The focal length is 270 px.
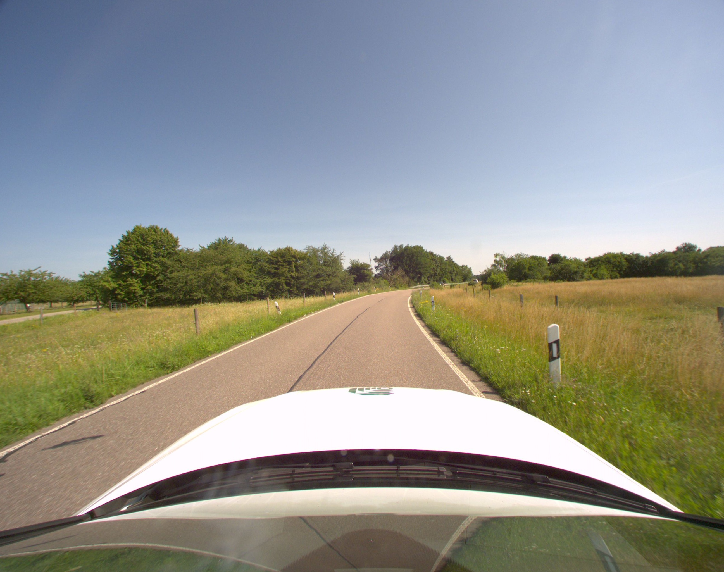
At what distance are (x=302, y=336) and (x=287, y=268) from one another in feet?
144

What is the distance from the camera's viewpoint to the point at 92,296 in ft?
187

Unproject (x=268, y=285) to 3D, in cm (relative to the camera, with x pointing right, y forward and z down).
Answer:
(-1693, 4651, 26)

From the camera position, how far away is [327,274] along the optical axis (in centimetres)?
5035

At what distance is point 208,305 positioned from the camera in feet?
126

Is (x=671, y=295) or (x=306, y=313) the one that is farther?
(x=671, y=295)

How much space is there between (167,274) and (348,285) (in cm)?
2878

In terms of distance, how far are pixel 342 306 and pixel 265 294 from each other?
31.7 m

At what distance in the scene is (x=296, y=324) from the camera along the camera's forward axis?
11676mm

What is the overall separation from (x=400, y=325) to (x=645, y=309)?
15.7 meters

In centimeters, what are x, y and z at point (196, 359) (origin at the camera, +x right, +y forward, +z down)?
(-403, 640, 175)

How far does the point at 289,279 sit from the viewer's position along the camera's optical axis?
49.2m

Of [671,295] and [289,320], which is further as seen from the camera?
[671,295]

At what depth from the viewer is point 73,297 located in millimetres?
48674

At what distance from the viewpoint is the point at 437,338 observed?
7.80 meters

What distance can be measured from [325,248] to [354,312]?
4062cm

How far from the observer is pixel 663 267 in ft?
241

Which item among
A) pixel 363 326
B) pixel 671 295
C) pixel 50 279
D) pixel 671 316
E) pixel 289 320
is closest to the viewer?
pixel 363 326

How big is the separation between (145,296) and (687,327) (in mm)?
50718

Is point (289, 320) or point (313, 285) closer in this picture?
point (289, 320)

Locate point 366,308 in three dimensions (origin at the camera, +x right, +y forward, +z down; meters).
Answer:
(-0.02, 17.48, 1.54)

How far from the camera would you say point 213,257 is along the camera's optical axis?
42.5 meters

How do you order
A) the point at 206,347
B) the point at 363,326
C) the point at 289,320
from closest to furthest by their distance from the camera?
the point at 206,347
the point at 363,326
the point at 289,320
